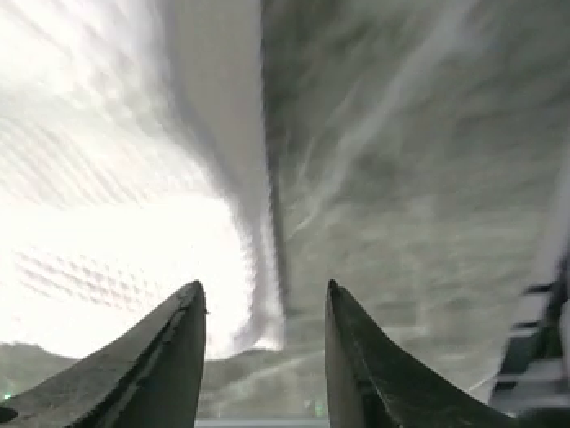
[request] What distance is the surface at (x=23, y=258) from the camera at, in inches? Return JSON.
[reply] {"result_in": 7.2}
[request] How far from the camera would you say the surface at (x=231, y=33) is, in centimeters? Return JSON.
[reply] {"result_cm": 12.7}
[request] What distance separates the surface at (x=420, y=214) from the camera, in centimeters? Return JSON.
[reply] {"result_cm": 18.1}
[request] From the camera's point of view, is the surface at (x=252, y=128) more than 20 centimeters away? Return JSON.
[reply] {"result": false}
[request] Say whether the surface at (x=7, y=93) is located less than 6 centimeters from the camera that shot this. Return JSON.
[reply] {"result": false}
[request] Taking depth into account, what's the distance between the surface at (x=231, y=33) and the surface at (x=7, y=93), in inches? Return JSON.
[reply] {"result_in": 1.9}
